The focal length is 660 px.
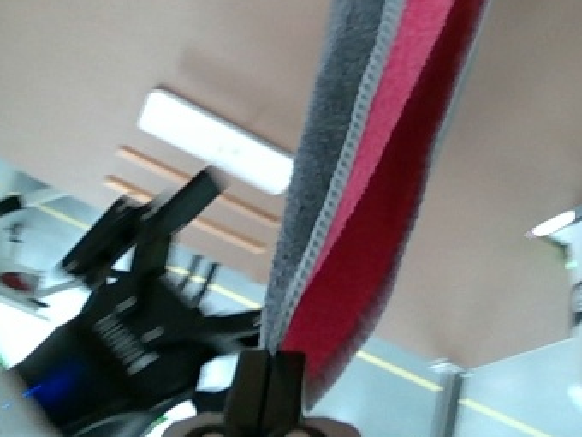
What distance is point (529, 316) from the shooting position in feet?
3.794

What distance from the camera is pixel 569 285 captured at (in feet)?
3.390

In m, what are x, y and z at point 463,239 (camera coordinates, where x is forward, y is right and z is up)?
(1.012, 0.264, -0.030)

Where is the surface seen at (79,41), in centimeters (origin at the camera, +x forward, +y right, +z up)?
(89.5, -28.8, 24.1)

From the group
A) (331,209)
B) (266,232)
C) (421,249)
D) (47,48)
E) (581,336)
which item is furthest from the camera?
(266,232)

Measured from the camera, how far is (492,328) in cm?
124.1

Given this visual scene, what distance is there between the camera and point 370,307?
0.182 m

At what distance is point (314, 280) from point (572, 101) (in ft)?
2.066

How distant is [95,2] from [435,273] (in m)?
0.686

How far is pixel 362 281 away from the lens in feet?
0.594

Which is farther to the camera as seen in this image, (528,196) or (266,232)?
(266,232)

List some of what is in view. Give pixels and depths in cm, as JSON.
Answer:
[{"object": "towel", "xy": [358, 95], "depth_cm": 15.9}]

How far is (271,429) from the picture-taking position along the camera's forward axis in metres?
0.130

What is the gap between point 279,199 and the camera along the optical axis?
3.497 feet

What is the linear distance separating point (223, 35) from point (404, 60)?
0.670 metres

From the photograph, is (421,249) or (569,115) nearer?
(569,115)

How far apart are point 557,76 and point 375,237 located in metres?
0.584

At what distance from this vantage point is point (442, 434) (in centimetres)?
139.5
